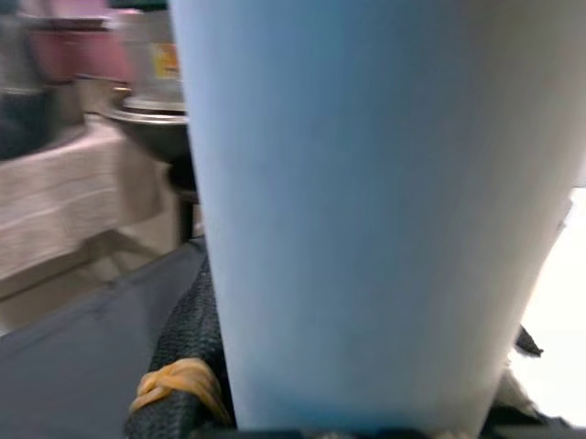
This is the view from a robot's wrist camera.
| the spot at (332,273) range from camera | 0.051m |
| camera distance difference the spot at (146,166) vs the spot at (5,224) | 0.194m |
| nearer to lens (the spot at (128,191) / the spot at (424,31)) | The spot at (424,31) |
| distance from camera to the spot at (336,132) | 0.044m |
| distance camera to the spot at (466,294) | 0.052m |
